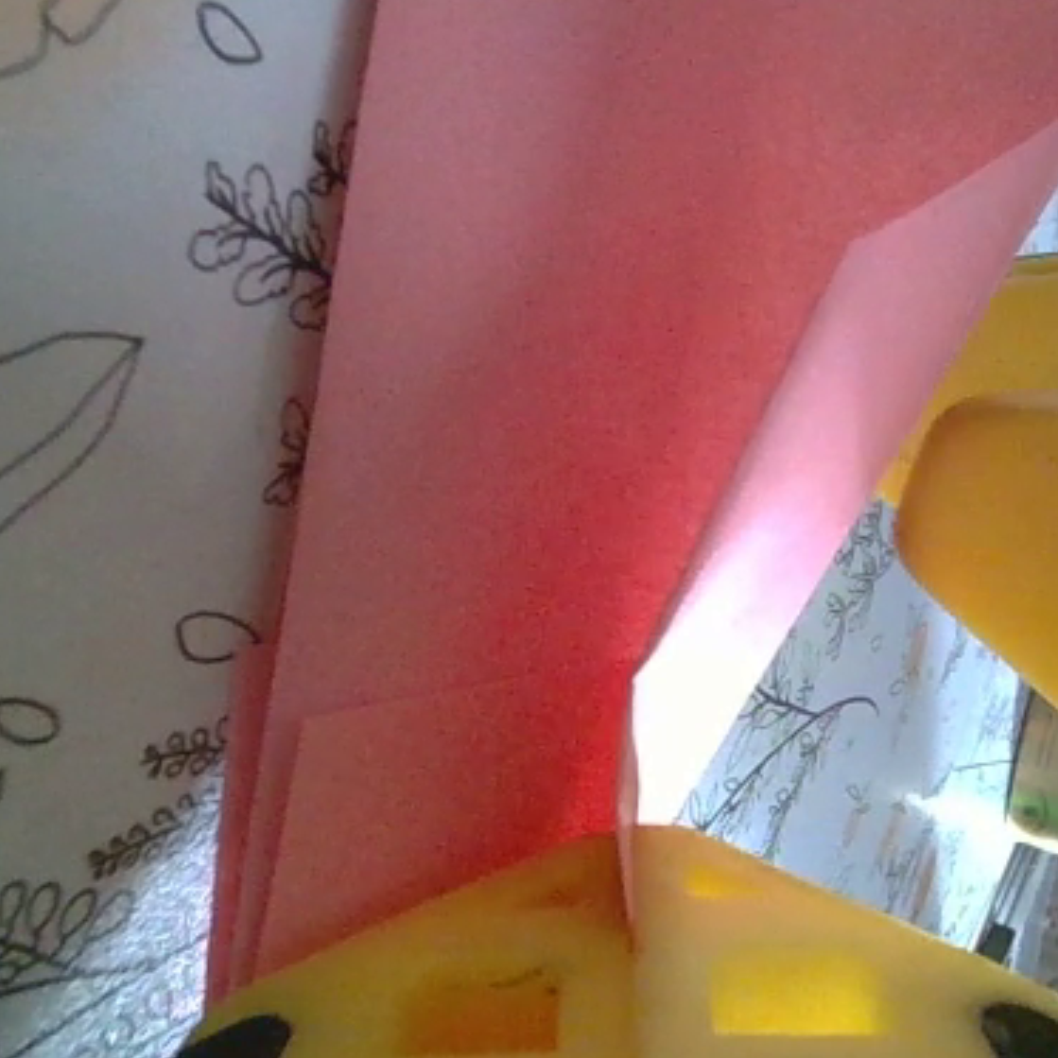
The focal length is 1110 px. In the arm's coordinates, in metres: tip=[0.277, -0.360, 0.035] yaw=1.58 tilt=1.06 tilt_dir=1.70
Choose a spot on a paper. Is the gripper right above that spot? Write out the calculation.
Paper: at (733, 83)
Going straight down, the gripper lands at: (466, 822)
Gap right in the picture ≈ 0.025 m
Gap up in the picture ≈ 0.064 m
Picture right, in the arm's axes = (cos(yaw), sin(yaw)) = (cos(1.58), sin(1.58)) = (-0.009, 1.000)
Picture up, in the arm's axes = (-sin(yaw), cos(yaw)) = (-1.000, -0.009)
Move = gap right × picture right + gap up × picture up = 0.025 × (-0.009, 1.000) + 0.064 × (-1.000, -0.009) = (-0.064, 0.024) m
Goal = tip + move = (0.277, -0.360) + (-0.064, 0.024) = (0.213, -0.336) m
Length of the move = √((-0.064)² + 0.024²) = 0.068 m
Lined up (within 0.02 m)? 0.068 ≥ 0.02, so no
